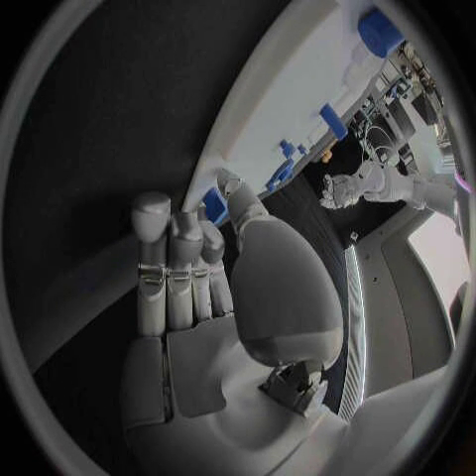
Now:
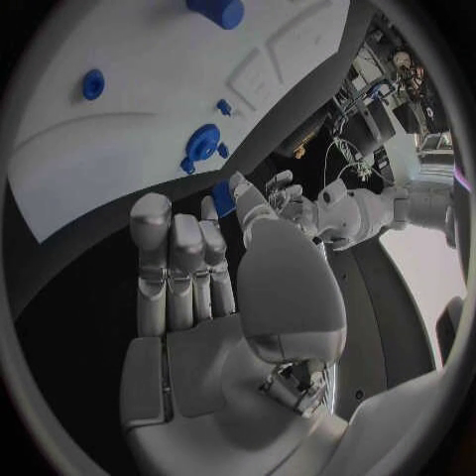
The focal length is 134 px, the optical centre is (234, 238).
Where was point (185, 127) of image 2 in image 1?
[277, 165]
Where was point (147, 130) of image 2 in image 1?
[264, 169]
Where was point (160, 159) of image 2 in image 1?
[257, 184]
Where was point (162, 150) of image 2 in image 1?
[261, 179]
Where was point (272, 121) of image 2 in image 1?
[314, 145]
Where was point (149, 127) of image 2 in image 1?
[265, 167]
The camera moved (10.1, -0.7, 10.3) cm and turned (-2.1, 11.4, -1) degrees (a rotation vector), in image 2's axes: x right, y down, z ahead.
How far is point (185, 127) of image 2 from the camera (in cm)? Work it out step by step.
In image 1: (277, 165)
Lens distortion: too large to triangulate
Estimated depth ≈ 14.4 cm
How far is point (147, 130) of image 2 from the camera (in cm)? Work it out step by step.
In image 1: (264, 169)
Lens distortion: too large to triangulate
Estimated depth ≈ 10.5 cm
